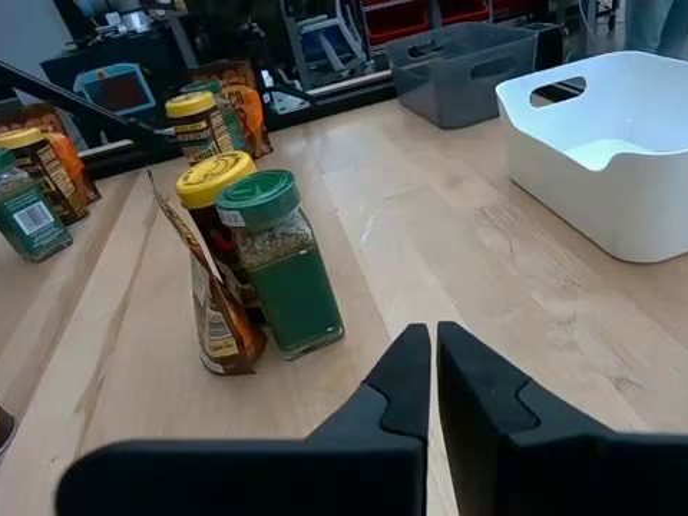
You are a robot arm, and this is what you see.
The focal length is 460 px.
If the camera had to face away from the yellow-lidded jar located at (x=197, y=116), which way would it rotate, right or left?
right
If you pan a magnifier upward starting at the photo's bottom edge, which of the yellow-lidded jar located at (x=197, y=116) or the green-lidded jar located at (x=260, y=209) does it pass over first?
the green-lidded jar
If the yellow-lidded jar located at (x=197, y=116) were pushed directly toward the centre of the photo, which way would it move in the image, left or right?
right
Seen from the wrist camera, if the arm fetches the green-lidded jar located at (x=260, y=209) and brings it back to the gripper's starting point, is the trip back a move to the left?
no
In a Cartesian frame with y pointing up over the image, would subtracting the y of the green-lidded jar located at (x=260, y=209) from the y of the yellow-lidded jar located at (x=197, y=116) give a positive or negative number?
positive
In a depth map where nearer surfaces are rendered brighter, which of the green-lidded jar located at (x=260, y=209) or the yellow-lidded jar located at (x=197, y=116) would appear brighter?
the green-lidded jar
